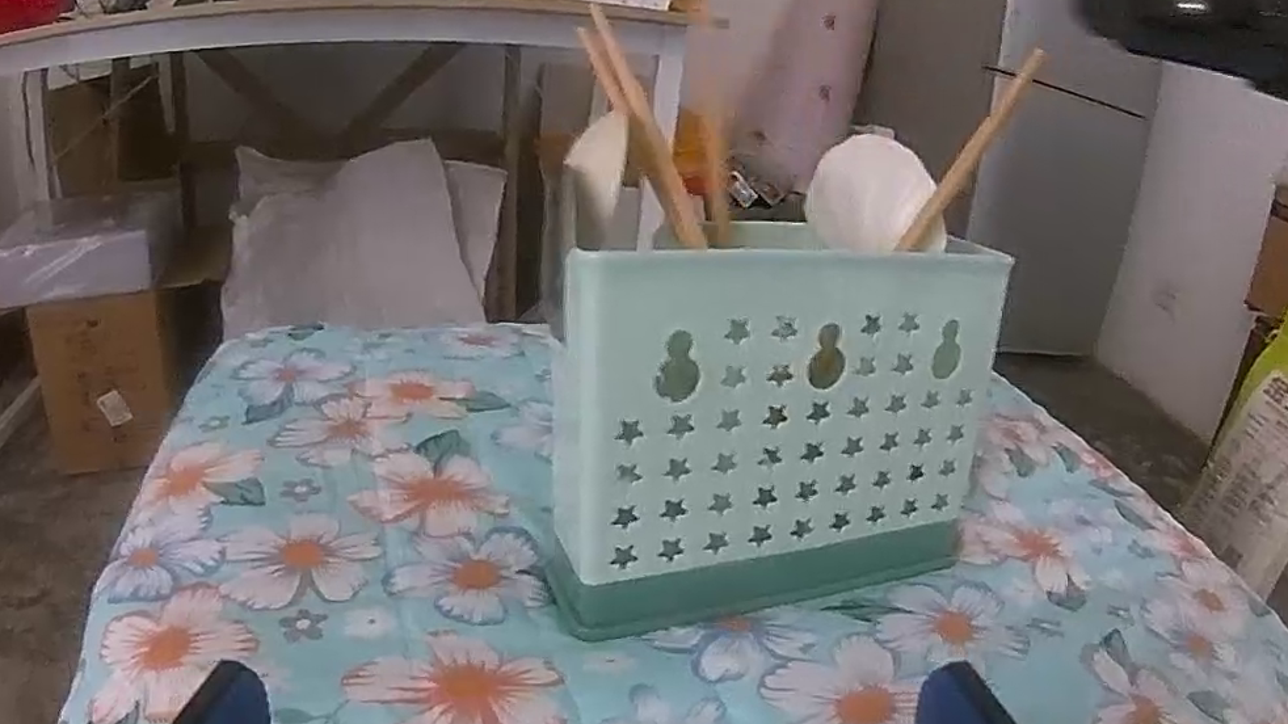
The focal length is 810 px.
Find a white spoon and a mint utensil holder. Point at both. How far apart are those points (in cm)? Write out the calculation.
White spoon: at (859, 196), depth: about 28.4 cm
Mint utensil holder: at (774, 432), depth: about 27.9 cm
Gap in the image plane: about 9.8 cm
Depth gap = 28.4 - 27.9 = 0.5 cm
Total distance = sqrt(gap in the image plane^2 + depth gap^2) = sqrt(9.8^2 + 0.5^2) = 9.8 cm
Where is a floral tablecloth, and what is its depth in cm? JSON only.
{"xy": [374, 569], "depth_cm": 30.2}
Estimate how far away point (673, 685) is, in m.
0.27
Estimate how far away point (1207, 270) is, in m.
1.57
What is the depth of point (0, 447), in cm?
117.2
